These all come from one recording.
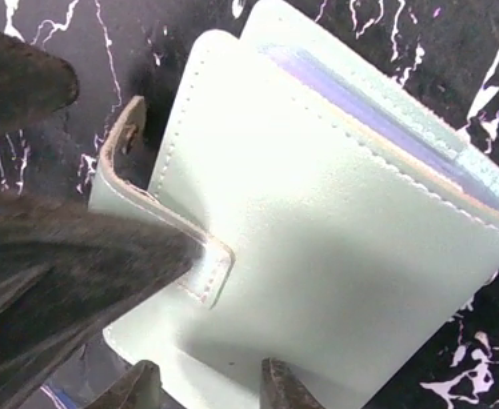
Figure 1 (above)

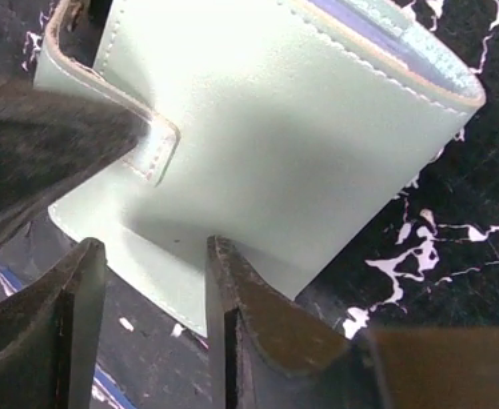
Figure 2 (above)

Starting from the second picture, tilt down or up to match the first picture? up
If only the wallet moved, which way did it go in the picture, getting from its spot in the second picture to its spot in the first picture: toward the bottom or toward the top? toward the bottom
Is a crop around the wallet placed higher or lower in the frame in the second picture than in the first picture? higher
